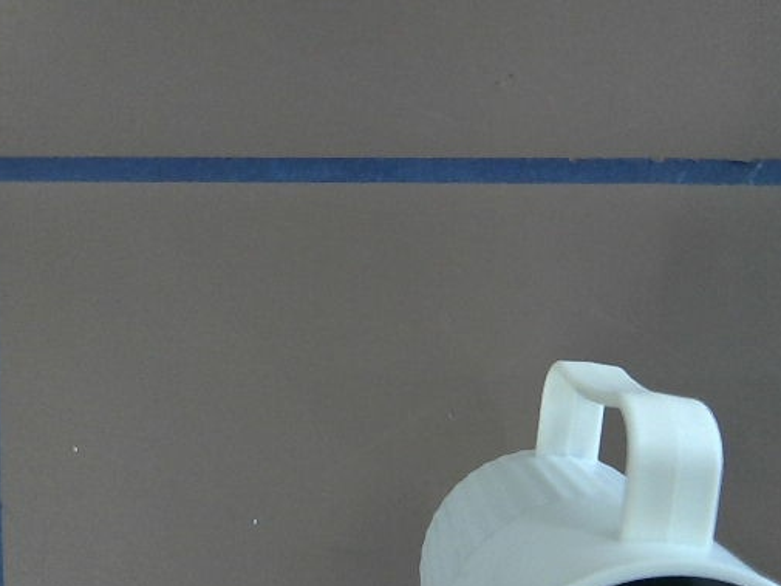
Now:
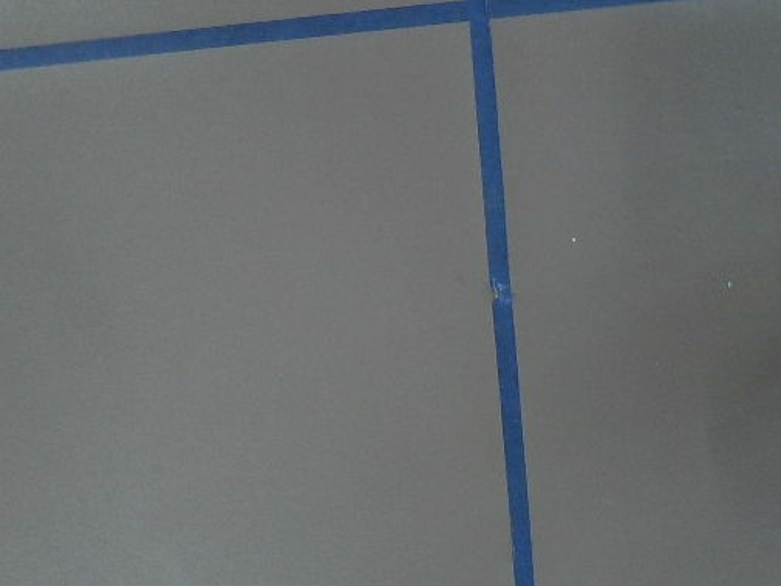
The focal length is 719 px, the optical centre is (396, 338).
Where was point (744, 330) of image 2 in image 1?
[272, 577]
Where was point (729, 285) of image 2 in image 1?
[256, 522]
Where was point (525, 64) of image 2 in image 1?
[31, 237]
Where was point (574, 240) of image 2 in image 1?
[77, 449]
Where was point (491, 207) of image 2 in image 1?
out of view
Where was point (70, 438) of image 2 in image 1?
out of view
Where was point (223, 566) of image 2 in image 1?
out of view
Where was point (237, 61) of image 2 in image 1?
out of view
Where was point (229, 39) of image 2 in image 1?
out of view
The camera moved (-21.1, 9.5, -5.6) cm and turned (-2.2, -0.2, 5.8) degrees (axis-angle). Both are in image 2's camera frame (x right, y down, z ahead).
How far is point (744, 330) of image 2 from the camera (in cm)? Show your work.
Match in image 1: (272, 577)
Lens distortion: small
Corrected for the turn = (272, 577) rotated by (2.2, 0.2, -5.8) degrees = (299, 558)
Disparity in x = 299 - 744 = -445 px
Pixels from centre = 299 - 396 = -97 px
Depth = (focal length * move right - pixels from centre * move ahead) / disparity = (719 * (-21.1) - (-97) * (-5.6)) / (-445) = (-15170.9 - 543.2) / (-445) = -15714.1 / (-445) = 35.3 cm
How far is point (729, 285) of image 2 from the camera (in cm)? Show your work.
Match in image 1: (256, 522)
Lens distortion: small
Corrected for the turn = (256, 522) rotated by (2.2, 0.2, -5.8) degrees = (278, 506)
Disparity in x = 278 - 729 = -451 px
Pixels from centre = 278 - 396 = -118 px
Depth = (focal length * move right - pixels from centre * move ahead) / disparity = (719 * (-21.1) - (-118) * (-5.6)) / (-451) = (-15170.9 - 660.8) / (-451) = -15831.7 / (-451) = 35.1 cm
